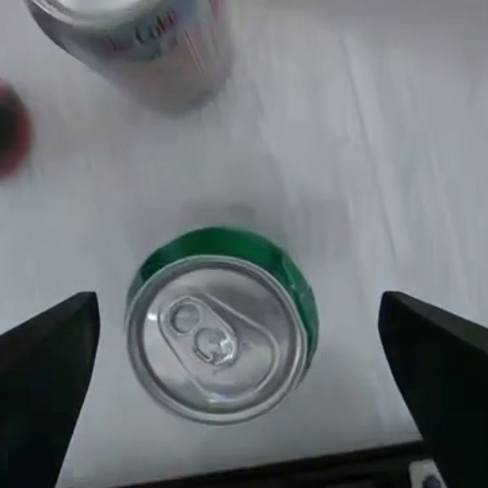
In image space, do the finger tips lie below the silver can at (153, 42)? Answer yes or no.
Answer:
Yes.
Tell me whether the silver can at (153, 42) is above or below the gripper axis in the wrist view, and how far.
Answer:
0.066m up.
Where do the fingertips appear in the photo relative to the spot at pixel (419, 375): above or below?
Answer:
Above.
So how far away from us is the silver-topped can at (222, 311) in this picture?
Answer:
0.147m.
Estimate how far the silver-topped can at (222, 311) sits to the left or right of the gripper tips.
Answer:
0.004m left.
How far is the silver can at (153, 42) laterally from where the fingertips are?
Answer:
0.026m left.
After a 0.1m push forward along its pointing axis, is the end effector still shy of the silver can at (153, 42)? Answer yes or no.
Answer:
No.
